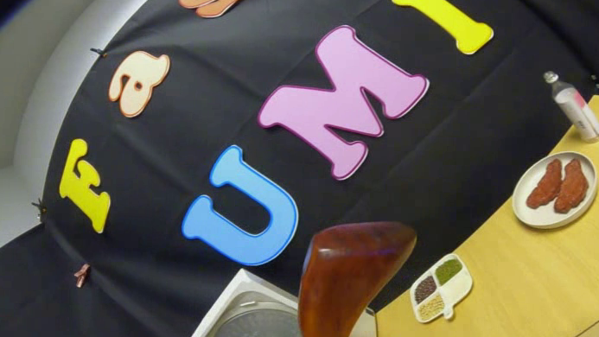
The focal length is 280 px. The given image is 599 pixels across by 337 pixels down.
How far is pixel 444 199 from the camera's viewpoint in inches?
25.73

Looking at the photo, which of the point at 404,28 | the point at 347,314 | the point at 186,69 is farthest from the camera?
the point at 186,69

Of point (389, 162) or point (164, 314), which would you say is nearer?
point (389, 162)

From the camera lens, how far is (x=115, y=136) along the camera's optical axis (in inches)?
32.17

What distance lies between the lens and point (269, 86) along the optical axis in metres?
0.690

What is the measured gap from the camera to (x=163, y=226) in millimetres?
821

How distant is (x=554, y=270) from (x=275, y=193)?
0.670m

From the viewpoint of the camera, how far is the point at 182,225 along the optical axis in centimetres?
81.0

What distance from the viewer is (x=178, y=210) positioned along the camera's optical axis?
0.806 meters

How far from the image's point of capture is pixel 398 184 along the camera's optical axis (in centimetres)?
67.3

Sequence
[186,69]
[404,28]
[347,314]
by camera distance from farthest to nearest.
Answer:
[186,69], [404,28], [347,314]

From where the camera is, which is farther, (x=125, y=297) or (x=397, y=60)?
(x=125, y=297)

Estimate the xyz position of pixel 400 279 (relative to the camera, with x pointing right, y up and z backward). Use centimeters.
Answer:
(29.5, -36.3, -71.2)

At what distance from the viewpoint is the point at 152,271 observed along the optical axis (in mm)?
823

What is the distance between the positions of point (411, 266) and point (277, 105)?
0.623m

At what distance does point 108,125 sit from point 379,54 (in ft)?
2.973

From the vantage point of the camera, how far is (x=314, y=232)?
738mm

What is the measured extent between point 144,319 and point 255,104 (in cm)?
98.3

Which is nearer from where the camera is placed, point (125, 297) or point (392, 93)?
point (392, 93)

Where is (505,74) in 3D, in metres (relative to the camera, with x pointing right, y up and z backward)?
(0.525, 0.324, -0.555)

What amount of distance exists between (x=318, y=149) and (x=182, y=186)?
42.1 centimetres

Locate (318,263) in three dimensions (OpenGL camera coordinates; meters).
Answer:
(0.006, -0.033, -0.081)

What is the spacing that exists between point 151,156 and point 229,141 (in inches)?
11.19
